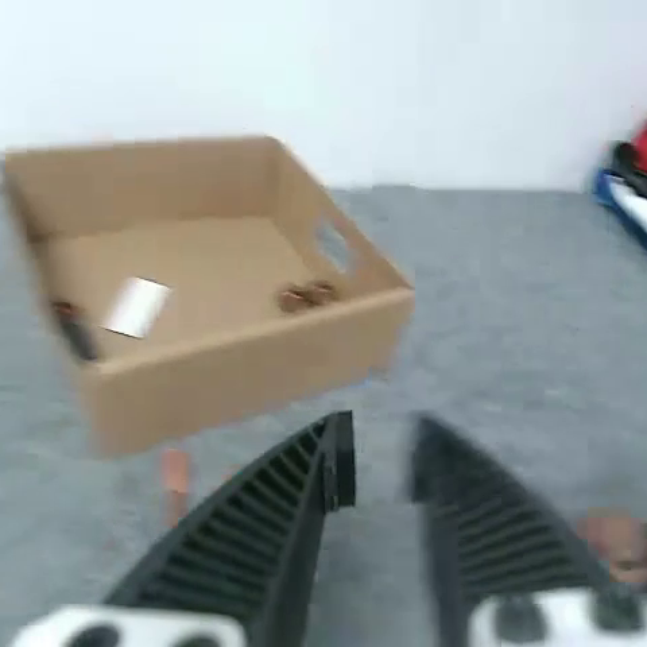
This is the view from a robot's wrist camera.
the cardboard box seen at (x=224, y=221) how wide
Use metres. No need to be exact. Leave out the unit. 0.19
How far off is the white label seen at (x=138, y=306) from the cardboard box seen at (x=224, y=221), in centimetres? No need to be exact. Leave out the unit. 12
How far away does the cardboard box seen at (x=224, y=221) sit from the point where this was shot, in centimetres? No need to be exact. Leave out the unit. 48
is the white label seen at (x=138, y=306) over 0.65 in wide Yes.
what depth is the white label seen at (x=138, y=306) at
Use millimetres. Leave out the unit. 387
